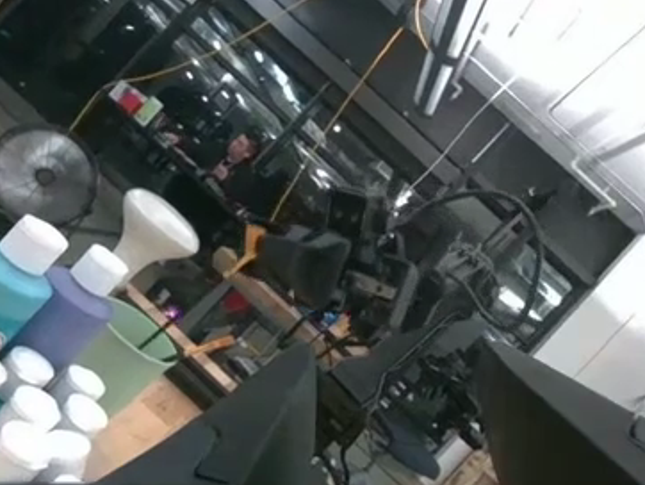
Would the centre of the photo get closer to the cap at (32, 245) if the cap at (32, 245) were nudged slightly rightward?
=> Yes
Counting everything to the gripper's left as seen by the camera, is the cap at (32, 245) one of the things counted?
=> Yes
